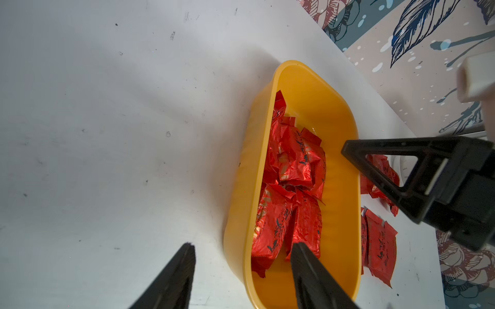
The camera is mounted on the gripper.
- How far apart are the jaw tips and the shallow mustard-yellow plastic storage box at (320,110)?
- ~23.8 cm
